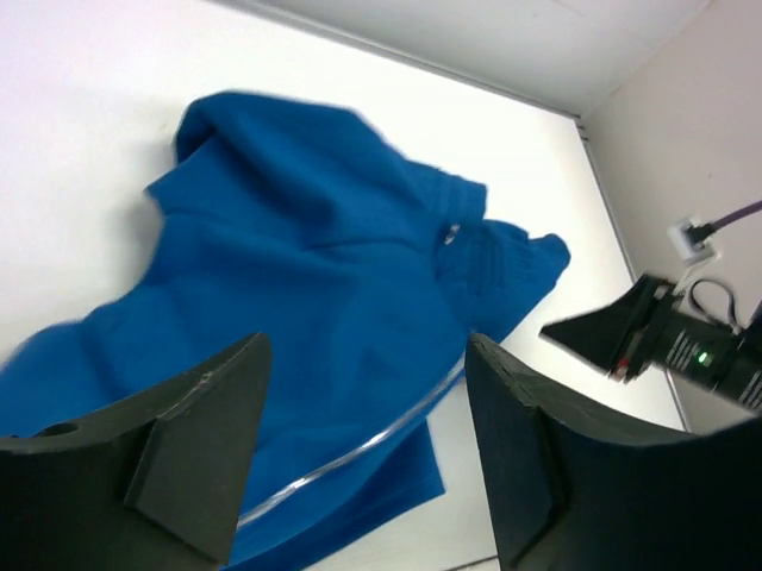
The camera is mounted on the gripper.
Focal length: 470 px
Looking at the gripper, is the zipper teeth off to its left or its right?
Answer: Left, that's it.
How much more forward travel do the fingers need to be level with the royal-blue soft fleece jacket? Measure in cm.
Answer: The royal-blue soft fleece jacket: 24.0 centimetres.
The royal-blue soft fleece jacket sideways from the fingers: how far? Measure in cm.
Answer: It comes to 6.7 centimetres to the left.
